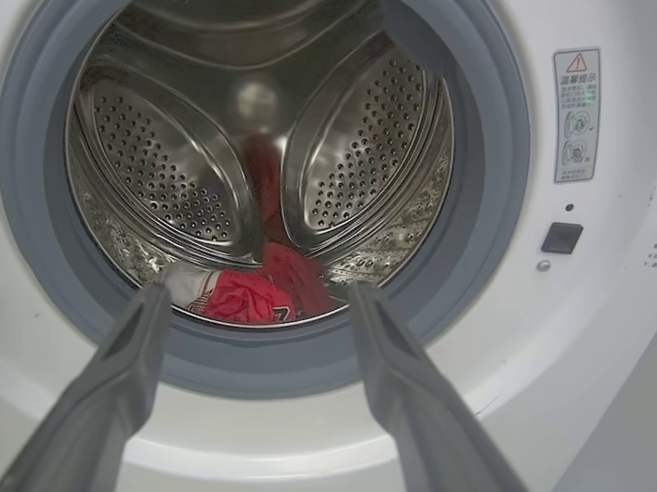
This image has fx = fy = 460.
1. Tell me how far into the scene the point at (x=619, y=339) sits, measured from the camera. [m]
0.370 m
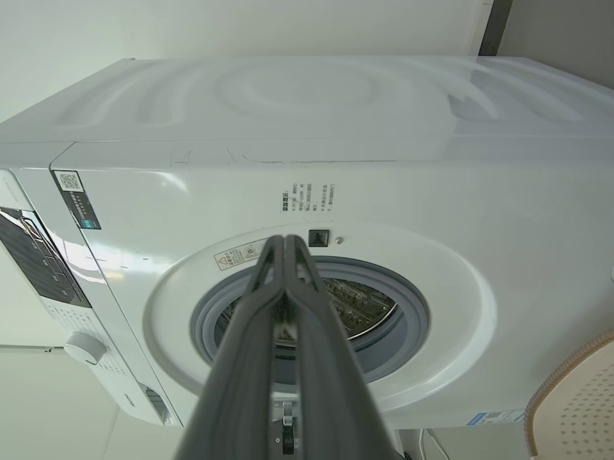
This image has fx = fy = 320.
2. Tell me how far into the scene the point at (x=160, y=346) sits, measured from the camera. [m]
0.468 m
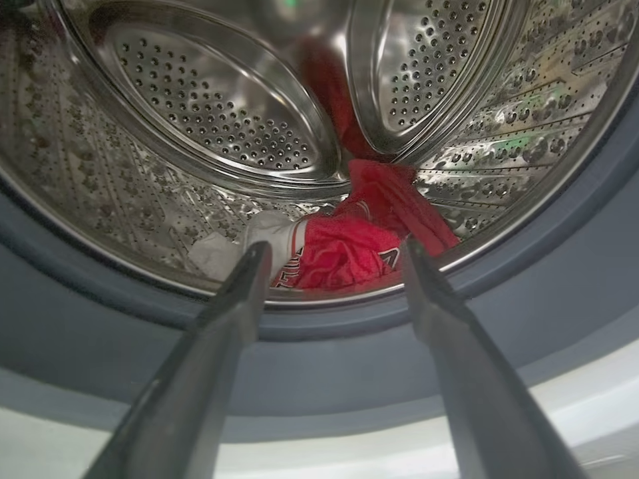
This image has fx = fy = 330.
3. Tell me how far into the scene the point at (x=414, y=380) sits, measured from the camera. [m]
0.189 m
